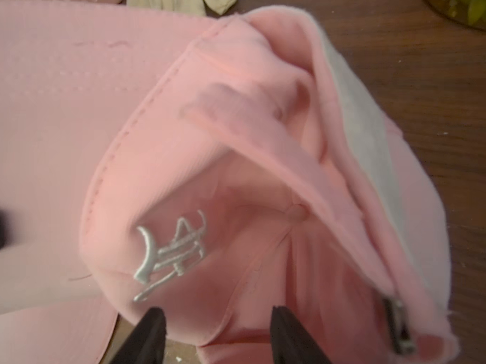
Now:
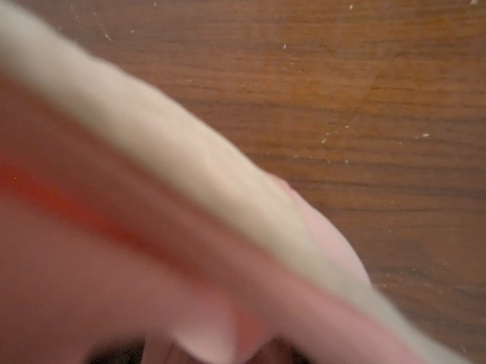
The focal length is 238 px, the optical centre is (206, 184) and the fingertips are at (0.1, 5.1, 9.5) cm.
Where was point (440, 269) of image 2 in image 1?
[450, 213]
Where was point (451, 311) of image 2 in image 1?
[457, 241]
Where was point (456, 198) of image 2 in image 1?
[465, 172]
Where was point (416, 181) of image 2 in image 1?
[436, 159]
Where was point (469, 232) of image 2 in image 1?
[475, 194]
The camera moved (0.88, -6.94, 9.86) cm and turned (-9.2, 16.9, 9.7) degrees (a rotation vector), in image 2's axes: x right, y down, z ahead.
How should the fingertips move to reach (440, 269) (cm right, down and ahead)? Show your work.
Match in image 1: (450, 213)
Lens distortion: small
With the camera's turn undone = (450, 213) rotated by (9.2, -16.9, -9.7) degrees = (336, 145)
Shift in y = 145 - 269 = -124 px
Pixels from centre = 145 - 184 = -39 px
Depth = (focal length · move down - pixels from centre · move ahead) / shift = (238 · (-6.94) - (-39) · 9.86) / (-124) = (-1651.72 - (-384.54)) / (-124) = -1267.18 / (-124) = 10.2 cm
Right of the camera ≈ 10.1 cm
Down from the camera ≈ 3.4 cm
From the fingertips = (right, down, depth) - fingertips = (10.1, 3.4, 10.2) - (0.1, 5.1, 9.5) = (10.0, -1.7, 0.7) cm
Would closing now pinch that exact spot? no
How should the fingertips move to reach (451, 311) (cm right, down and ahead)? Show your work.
Match in image 1: (457, 241)
Lens distortion: small
With the camera's turn undone = (457, 241) rotated by (9.2, -16.9, -9.7) degrees = (341, 166)
Shift in y = 166 - 311 = -145 px
Pixels from centre = 166 - 184 = -18 px
Depth = (focal length · move down - pixels from centre · move ahead) / shift = (238 · (-6.94) - (-18) · 9.86) / (-145) = (-1651.72 - (-177.48)) / (-145) = -1474.24 / (-145) = 10.2 cm
Right of the camera ≈ 10.5 cm
Down from the camera ≈ 5.2 cm
From the fingertips = (right, down, depth) - fingertips = (10.5, 5.2, 10.2) - (0.1, 5.1, 9.5) = (10.4, 0.1, 0.7) cm
Would closing now pinch that exact spot? no
